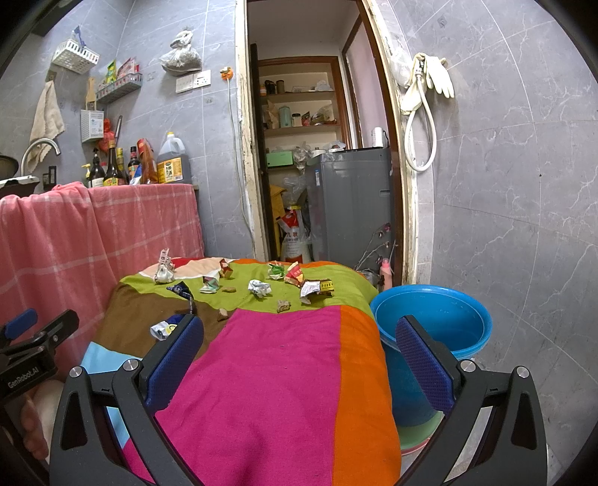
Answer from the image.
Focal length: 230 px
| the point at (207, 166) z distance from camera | 870 millimeters |
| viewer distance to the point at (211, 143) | 846 millimeters |
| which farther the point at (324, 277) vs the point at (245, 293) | The point at (324, 277) |
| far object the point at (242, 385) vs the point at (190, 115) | The point at (190, 115) |
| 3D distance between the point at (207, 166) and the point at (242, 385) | 886 millimeters |
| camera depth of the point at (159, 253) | 539 millimeters |
